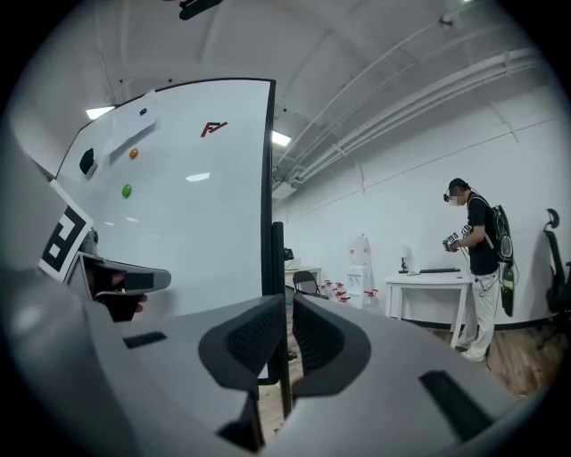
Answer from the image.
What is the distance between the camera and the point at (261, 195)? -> about 26.5 cm
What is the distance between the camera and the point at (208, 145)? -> about 26.4 cm
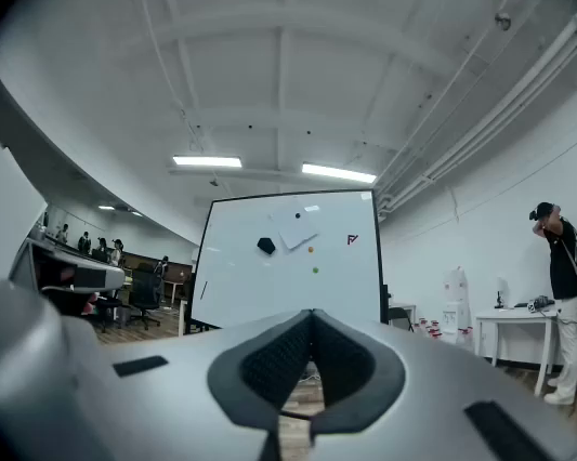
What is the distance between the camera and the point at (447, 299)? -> about 168.6 cm
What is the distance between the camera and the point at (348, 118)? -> about 245.6 cm
